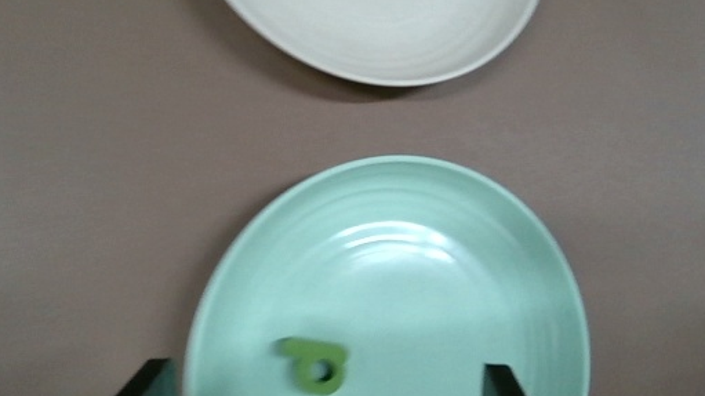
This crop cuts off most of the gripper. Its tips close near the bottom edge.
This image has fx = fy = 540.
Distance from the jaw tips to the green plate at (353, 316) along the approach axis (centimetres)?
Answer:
10 cm
